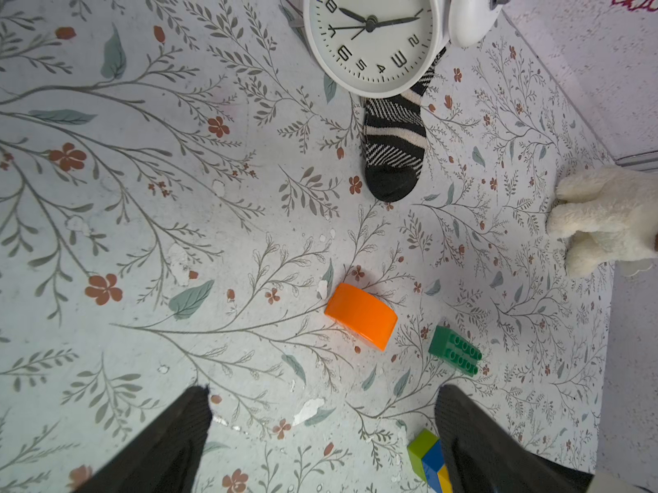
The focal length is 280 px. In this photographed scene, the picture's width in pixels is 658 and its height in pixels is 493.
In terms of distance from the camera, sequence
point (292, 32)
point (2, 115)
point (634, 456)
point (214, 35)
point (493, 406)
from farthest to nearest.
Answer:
point (634, 456) > point (493, 406) > point (292, 32) > point (214, 35) > point (2, 115)

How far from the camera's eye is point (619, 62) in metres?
0.458

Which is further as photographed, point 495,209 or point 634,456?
point 634,456

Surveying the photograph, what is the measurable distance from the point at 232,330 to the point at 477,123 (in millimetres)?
367

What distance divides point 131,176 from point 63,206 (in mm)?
38

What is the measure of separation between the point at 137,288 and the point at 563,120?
647 mm

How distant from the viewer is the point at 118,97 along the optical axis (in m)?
0.174

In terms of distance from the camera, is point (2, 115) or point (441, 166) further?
point (441, 166)

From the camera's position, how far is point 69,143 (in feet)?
0.533

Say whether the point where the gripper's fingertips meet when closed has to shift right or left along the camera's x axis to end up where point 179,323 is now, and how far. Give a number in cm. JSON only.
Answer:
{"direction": "left", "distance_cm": 10.4}

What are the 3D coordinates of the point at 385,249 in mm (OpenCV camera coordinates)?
(57, 3, 281)

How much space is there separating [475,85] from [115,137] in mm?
390

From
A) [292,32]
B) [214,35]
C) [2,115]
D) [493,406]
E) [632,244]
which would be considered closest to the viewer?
[2,115]

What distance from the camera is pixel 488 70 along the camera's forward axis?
1.195 feet

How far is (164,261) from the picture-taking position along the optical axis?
0.613 ft

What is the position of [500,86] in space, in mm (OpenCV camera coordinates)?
(238, -208, 380)

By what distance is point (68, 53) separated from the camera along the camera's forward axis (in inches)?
6.37

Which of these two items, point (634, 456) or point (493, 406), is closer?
point (493, 406)

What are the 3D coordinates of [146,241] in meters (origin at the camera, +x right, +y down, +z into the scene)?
(-0.120, -0.003, 0.182)

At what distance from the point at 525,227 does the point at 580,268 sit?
0.154 m

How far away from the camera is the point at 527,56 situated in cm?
41.3

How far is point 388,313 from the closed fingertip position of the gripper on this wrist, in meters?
0.144

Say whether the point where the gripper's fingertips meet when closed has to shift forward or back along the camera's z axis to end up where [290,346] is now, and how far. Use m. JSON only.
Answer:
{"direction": "forward", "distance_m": 0.136}

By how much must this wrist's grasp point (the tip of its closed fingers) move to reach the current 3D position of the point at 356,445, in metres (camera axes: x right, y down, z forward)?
(0.026, 0.128, 0.169)

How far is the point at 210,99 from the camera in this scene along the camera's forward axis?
0.656 feet

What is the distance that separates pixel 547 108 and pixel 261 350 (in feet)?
1.804

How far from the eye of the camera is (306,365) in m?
0.239
